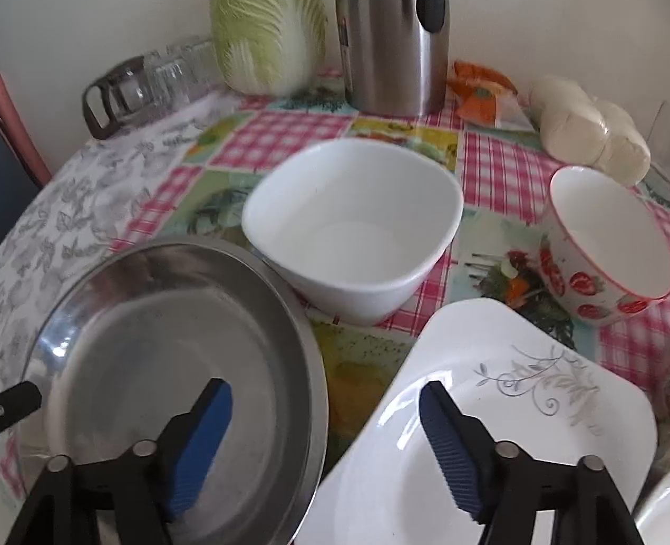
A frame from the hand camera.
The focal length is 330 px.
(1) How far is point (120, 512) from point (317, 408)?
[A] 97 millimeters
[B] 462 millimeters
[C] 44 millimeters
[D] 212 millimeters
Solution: A
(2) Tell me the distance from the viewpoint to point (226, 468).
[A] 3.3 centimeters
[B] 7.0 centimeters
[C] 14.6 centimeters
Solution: C
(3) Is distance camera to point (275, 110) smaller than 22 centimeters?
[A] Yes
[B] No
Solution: B
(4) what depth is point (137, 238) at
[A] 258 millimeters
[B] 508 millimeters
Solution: A
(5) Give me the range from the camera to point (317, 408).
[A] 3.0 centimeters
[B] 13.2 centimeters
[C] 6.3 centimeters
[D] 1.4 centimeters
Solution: B
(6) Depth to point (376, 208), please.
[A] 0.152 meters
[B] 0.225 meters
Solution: B
